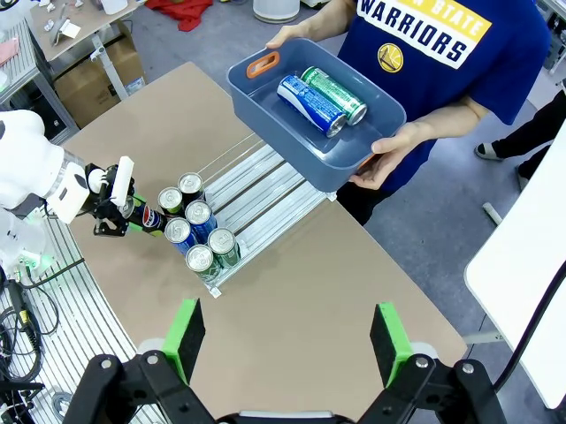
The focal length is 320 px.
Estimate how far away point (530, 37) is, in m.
0.352
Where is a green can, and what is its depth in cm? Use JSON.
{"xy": [223, 243], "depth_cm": 59.1}
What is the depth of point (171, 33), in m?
2.252
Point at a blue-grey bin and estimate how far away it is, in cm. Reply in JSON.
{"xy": [252, 79], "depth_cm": 57.0}
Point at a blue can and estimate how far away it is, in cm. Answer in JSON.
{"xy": [321, 112], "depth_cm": 53.5}
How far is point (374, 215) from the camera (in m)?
1.748
